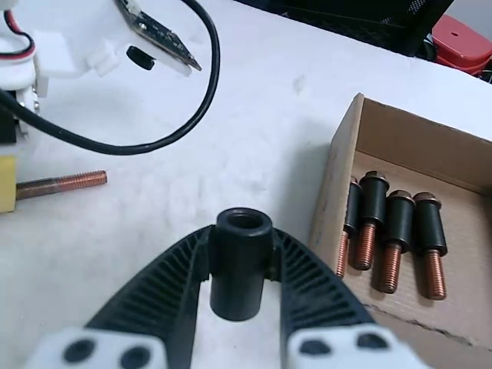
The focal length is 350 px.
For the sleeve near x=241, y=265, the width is 2.2cm.
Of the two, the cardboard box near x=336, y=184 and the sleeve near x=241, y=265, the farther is the cardboard box.
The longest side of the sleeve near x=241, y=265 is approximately 4.2cm.
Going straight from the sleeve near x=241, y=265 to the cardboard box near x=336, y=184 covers 10.3cm.
